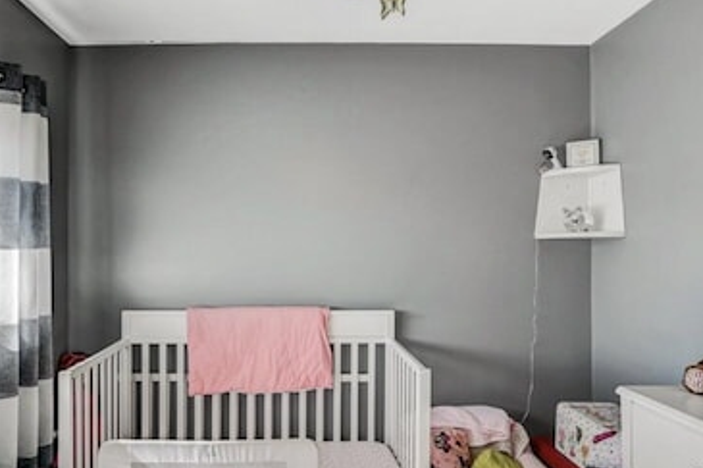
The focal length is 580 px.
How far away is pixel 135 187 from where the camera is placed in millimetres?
2953

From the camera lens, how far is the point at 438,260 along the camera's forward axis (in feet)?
10.2

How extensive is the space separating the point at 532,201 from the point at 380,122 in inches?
35.6

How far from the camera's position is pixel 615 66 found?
2.94 metres

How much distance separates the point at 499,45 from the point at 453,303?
1.38 m

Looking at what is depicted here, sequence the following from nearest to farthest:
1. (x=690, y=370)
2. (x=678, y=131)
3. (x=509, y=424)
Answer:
(x=690, y=370) → (x=678, y=131) → (x=509, y=424)

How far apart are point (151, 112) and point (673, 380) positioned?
269 centimetres

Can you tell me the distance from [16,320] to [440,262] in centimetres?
201

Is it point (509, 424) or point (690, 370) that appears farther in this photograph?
point (509, 424)

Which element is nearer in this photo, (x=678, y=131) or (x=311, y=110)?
(x=678, y=131)

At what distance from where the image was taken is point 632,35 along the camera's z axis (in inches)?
109

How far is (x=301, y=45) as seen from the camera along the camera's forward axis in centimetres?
303

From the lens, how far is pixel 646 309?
268 centimetres

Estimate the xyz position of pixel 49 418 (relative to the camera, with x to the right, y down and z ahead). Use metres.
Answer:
(-1.28, 0.78, 2.34)

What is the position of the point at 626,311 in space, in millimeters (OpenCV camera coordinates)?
(1277, 361, 2838)

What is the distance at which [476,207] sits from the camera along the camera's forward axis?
312cm

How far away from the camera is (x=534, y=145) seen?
3.16 meters

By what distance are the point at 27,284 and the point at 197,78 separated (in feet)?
4.48

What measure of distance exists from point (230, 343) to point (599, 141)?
84.3 inches

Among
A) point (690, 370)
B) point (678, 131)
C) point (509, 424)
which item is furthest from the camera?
point (509, 424)

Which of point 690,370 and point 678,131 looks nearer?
point 690,370

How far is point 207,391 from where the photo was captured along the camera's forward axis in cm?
284

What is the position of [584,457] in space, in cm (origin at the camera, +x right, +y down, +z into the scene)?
(94, 91, 246)
